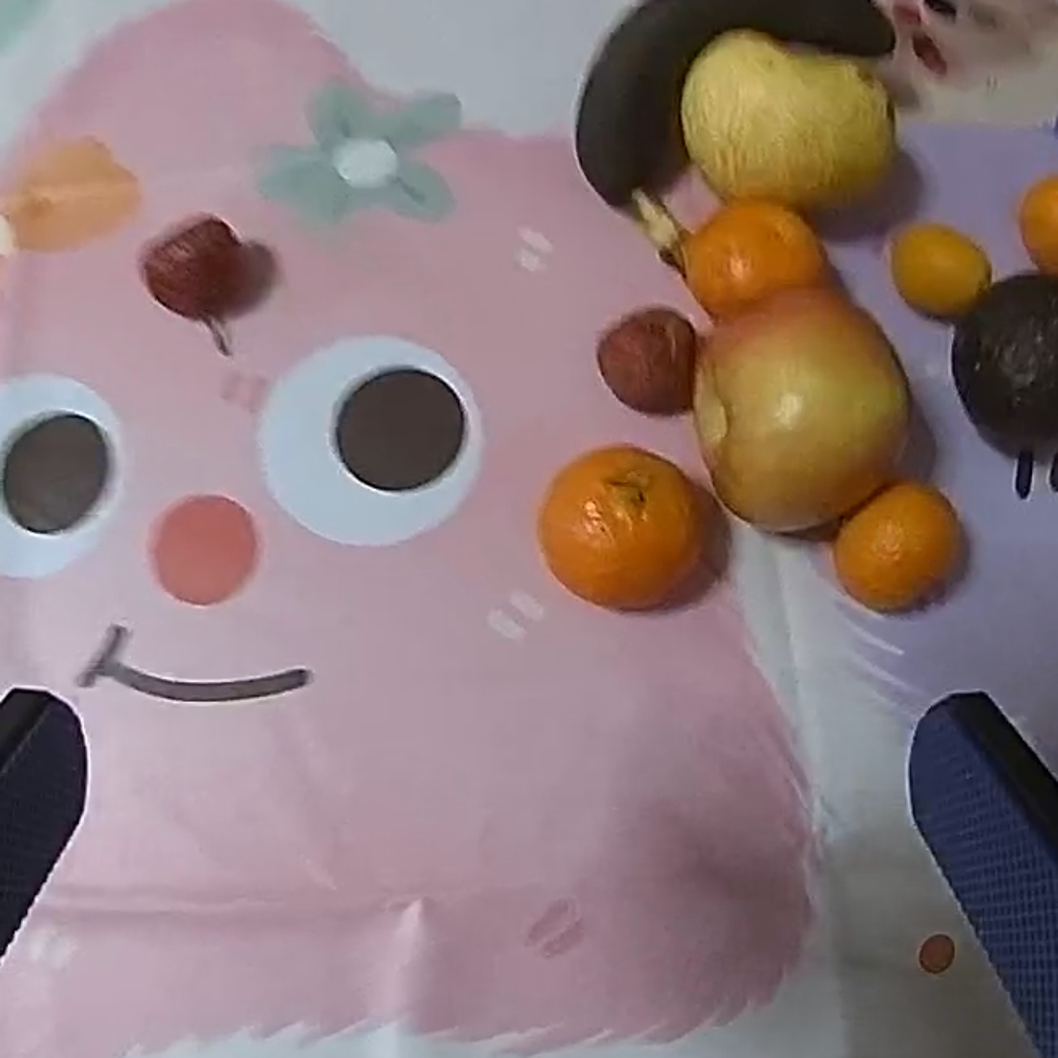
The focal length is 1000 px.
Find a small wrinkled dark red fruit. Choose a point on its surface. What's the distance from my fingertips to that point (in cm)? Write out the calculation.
Where the fingertips would meet: pixel (485, 682), depth ≈ 13.1 cm
Small wrinkled dark red fruit: pixel (647, 362), depth ≈ 29.3 cm
Forward = object depth - fingertip depth = 29.3 - 13.1 = 16.2 cm
Right of the fingertips ≈ 4.8 cm
Down from the fingertips ≈ -5.3 cm
Straight-line distance = sqrt(forward^2 + right^2 + down^2) = sqrt(16.2^2 + 4.8^2 + (-5.3)^2) = 17.7 cm
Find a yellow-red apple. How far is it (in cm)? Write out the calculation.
Pixel: (800, 410)
Opposite edges: (749, 308), (850, 514)
Size in pixels = sqrt((850 - 749)^2 + (514 - 308)^2) = 229 px
Actual size ≈ 6.3 cm
Distance from the camera = focal length * actual size / size in pixels = 1000 * 6.3 / 229 = 27.5 cm
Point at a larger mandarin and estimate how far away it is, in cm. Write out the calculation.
Pixel: (623, 531)
Opposite edges: (595, 604), (662, 459)
Size in pixels = sqrt((662 - 595)^2 + (604 - 459)^2) = 160 px
Actual size ≈ 4.4 cm
Distance from the camera = focal length * actual size / size in pixels = 1000 * 4.4 / 160 = 27.5 cm
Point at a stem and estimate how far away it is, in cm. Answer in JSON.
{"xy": [218, 334], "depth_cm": 31.7}
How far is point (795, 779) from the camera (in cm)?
26.7
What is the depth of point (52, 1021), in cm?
23.0
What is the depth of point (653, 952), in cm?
24.7
